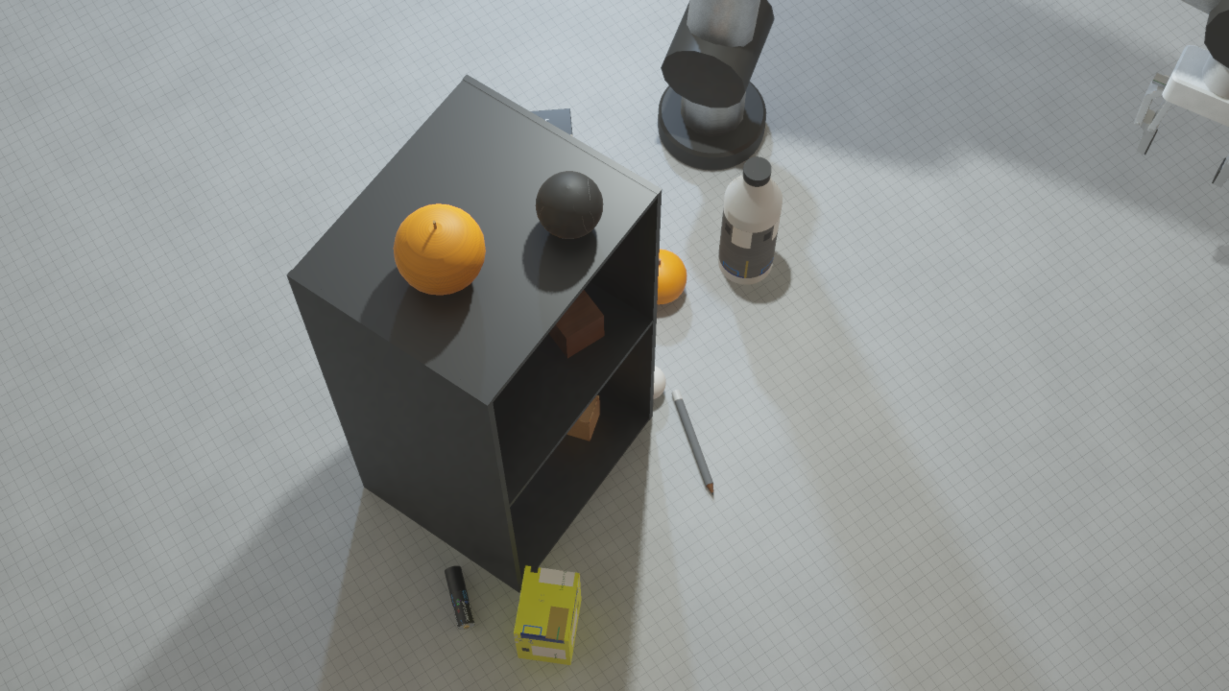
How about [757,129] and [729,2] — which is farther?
[757,129]

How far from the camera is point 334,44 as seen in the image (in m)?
2.103

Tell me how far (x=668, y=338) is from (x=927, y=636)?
0.439 meters

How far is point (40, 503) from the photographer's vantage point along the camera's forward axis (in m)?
1.830

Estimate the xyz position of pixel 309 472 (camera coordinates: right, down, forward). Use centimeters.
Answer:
(-33.3, 13.9, 184.5)

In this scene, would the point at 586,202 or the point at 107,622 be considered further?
the point at 107,622

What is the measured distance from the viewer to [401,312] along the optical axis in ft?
4.582

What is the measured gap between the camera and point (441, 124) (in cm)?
148.0

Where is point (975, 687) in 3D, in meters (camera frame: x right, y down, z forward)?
(0.371, 0.352, 1.735)

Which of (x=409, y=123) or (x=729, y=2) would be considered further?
(x=409, y=123)

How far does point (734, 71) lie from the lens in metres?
1.840

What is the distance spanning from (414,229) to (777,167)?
763mm

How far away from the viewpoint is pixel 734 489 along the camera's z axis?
1.834 metres

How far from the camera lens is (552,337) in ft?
5.397

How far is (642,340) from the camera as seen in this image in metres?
1.709

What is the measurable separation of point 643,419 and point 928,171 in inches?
18.68

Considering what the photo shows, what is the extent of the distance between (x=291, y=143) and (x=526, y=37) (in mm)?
321
